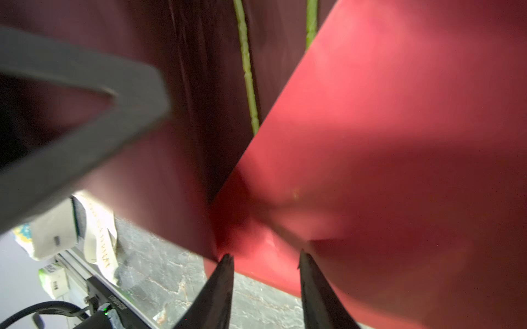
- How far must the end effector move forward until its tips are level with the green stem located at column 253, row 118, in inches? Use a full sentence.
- Moving straight along its axis, the tool tip reaches the level of the green stem located at column 253, row 118 after 2.3 in.
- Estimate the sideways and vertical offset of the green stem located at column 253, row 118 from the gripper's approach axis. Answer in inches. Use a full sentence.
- It's 0.3 in left and 2.2 in up in the gripper's frame.
